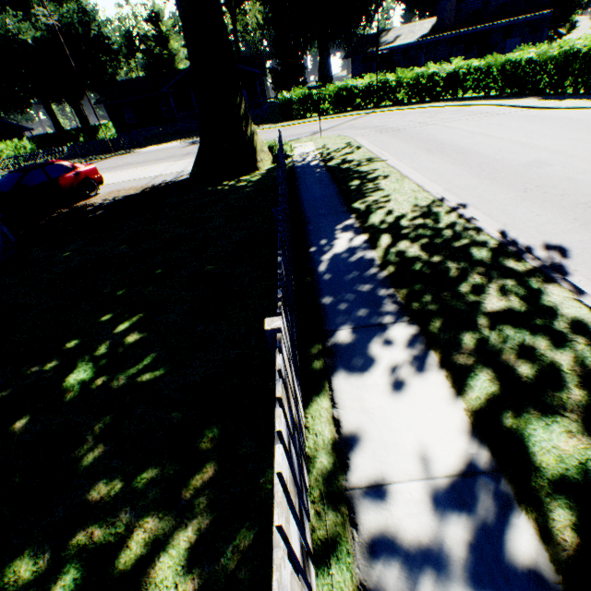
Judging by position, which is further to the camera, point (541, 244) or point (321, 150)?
point (321, 150)

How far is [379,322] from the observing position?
373 cm

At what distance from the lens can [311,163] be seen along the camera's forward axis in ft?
38.0

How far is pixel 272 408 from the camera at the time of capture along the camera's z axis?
3.06 m

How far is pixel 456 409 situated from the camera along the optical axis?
8.73ft

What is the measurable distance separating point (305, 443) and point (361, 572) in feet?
3.15

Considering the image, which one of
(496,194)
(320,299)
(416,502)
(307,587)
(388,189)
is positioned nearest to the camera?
(307,587)

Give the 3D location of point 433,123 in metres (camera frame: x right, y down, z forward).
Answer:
(7.18, -8.95, 15.36)

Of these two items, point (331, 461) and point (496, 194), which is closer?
point (331, 461)

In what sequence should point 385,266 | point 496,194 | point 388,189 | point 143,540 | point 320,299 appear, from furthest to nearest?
point 388,189 → point 496,194 → point 385,266 → point 320,299 → point 143,540

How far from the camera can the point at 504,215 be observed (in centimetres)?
581

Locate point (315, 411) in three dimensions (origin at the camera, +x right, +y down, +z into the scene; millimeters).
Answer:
(191, 1116, 2846)

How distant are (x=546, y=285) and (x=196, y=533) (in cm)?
470

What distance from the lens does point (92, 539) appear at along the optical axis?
2344 mm

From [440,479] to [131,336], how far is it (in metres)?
4.24

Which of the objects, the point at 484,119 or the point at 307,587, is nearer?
the point at 307,587

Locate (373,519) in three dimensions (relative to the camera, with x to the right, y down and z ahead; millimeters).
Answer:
(554, 1591, 2100)

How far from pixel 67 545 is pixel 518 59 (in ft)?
89.7

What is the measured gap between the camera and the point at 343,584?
6.07 ft

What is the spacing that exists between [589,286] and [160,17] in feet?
287

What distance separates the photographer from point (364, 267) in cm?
484

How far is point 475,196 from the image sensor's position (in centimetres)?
682

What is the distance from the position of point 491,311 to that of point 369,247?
90.6 inches
